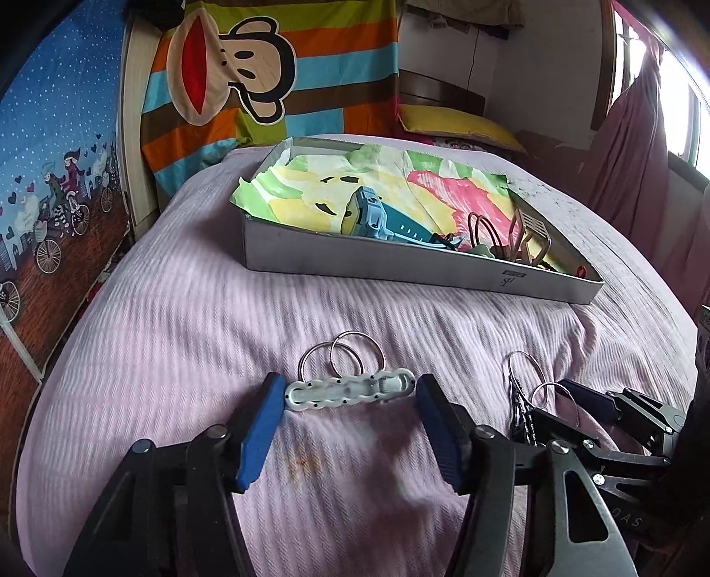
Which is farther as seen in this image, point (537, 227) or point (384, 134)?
point (384, 134)

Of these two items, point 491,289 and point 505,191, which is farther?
point 505,191

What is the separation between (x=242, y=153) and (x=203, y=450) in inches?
44.31

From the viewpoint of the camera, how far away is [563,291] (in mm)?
193

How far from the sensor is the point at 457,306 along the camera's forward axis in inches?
6.60

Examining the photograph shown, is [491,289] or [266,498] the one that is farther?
[491,289]

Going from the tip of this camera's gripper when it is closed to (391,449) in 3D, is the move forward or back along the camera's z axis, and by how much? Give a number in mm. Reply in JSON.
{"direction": "back", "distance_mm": 33}

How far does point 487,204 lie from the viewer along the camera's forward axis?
32.8cm

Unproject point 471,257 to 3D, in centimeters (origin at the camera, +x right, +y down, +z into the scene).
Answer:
(7.6, -3.3, 15.9)

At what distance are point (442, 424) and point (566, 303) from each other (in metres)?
0.221

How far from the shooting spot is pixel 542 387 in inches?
5.46

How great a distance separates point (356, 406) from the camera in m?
0.109

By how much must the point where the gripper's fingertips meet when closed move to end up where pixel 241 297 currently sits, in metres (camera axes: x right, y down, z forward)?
(-0.057, -0.041, 0.004)

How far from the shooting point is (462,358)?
0.458 feet

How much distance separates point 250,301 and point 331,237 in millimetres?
55

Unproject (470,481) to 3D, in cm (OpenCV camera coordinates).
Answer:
(3.4, 4.9, 6.1)

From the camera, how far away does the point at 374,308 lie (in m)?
0.154

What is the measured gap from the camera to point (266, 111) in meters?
0.993

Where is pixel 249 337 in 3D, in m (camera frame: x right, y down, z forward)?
(-0.046, 0.013, 0.119)

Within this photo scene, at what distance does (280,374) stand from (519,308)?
175 mm

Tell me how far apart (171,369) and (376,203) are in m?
0.140

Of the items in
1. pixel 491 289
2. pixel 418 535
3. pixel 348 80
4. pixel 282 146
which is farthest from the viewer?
pixel 348 80

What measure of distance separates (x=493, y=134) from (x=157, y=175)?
1589mm

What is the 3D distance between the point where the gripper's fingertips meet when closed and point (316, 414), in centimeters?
3.2

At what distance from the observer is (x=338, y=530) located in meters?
0.067

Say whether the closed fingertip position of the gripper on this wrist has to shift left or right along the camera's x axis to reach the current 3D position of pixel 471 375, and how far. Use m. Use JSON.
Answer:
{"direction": "right", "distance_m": 0.065}

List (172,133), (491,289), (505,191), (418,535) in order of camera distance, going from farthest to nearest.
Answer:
(172,133) → (505,191) → (491,289) → (418,535)
